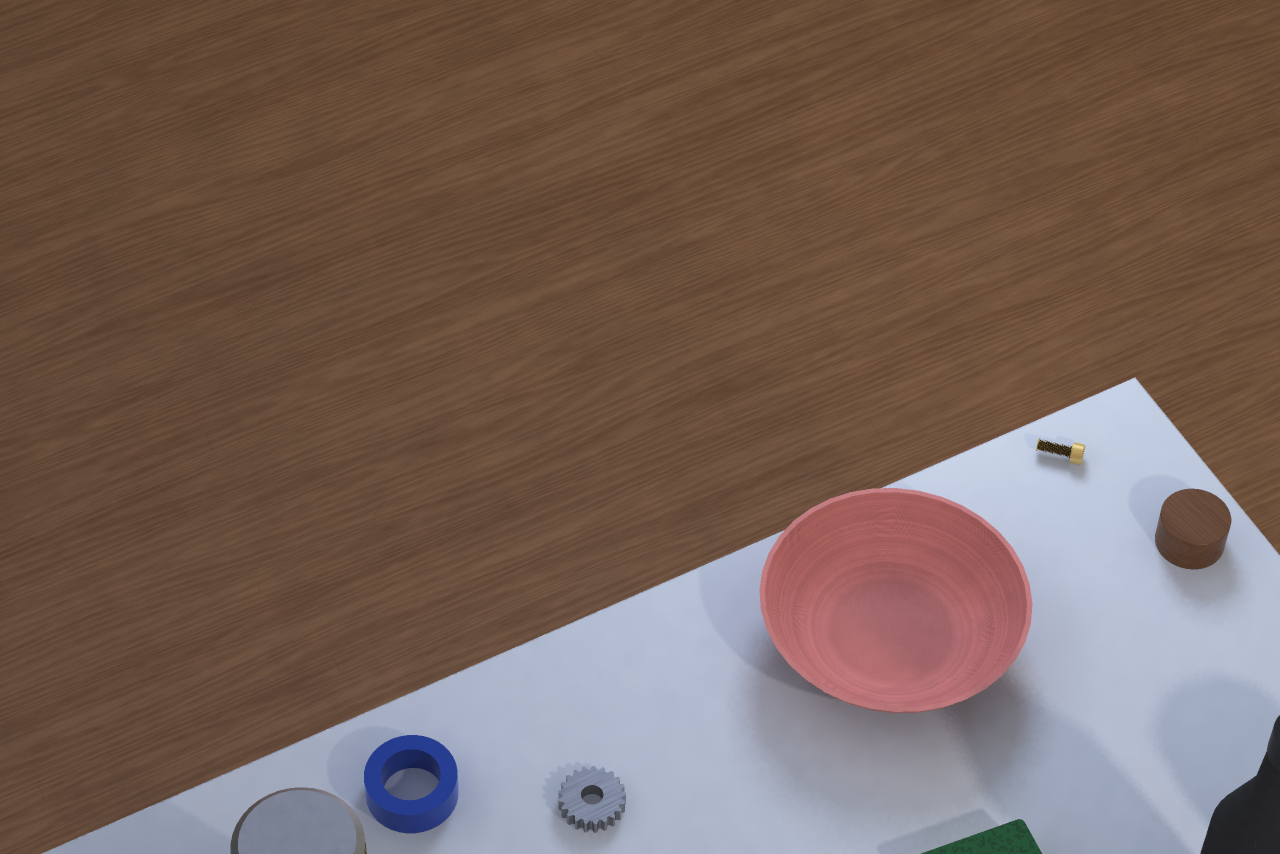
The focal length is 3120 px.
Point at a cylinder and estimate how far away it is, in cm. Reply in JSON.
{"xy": [1192, 528], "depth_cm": 177.6}
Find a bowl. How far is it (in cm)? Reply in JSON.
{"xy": [895, 600], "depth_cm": 176.7}
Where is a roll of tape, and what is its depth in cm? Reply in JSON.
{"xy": [405, 758], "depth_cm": 169.1}
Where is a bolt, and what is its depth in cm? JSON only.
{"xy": [1063, 450], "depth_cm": 182.9}
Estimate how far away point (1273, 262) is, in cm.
274.2
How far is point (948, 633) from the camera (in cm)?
175.4
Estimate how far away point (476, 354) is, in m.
2.67
